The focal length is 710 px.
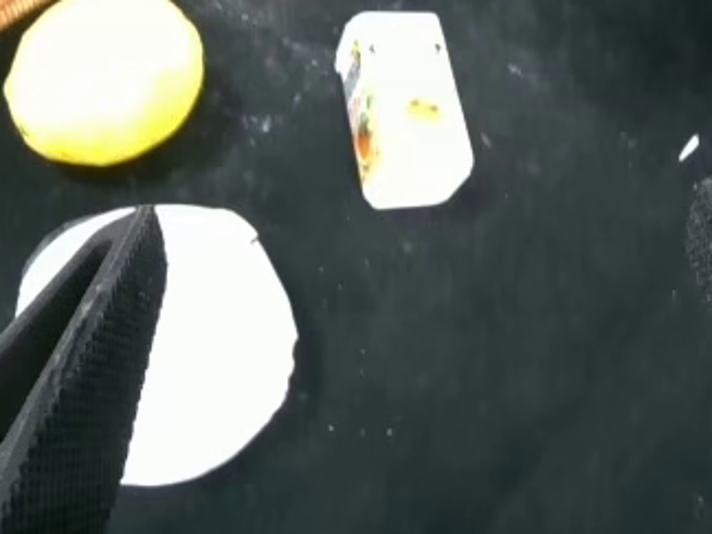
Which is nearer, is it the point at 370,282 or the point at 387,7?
the point at 370,282

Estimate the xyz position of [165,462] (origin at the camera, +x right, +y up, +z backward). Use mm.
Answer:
(-71, -73, -268)

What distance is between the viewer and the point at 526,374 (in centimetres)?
32.0

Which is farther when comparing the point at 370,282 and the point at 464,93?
the point at 464,93

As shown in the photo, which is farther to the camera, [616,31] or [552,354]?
[616,31]

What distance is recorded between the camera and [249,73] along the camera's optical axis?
1.109ft

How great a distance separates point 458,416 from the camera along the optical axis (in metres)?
0.306

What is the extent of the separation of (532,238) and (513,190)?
2.6 centimetres

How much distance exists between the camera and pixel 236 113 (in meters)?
0.329

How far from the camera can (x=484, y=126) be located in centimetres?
35.9

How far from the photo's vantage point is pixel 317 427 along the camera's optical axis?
29.1 cm

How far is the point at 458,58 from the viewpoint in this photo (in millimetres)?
368

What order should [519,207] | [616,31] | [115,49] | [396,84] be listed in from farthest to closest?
1. [616,31]
2. [519,207]
3. [396,84]
4. [115,49]

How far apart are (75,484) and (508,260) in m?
0.273

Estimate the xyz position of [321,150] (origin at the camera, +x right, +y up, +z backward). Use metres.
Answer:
(-0.016, 0.055, -0.333)

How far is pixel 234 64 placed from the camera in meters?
0.338

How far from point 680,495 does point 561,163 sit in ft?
0.546

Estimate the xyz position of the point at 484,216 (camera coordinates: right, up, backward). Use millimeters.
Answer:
(62, 25, -342)

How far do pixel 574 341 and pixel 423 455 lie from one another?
0.304 ft

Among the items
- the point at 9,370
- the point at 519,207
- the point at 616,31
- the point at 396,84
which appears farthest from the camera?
the point at 616,31

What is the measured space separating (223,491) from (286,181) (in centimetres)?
13.5

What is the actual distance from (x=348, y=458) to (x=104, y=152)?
156 mm

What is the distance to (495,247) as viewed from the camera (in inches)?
13.30
